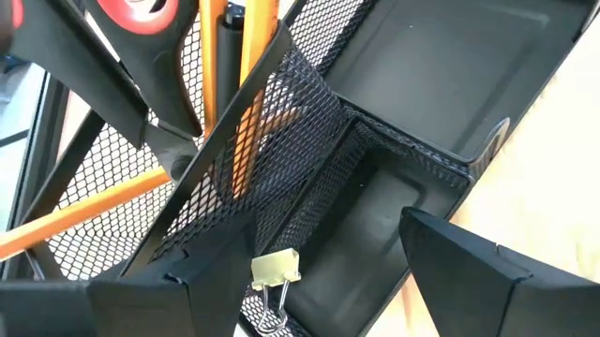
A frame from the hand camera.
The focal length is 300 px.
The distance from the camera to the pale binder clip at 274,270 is 9 centimetres.
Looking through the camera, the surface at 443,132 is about 14 centimetres away.
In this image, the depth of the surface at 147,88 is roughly 9 centimetres.
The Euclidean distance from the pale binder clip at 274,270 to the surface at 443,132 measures 10 centimetres.
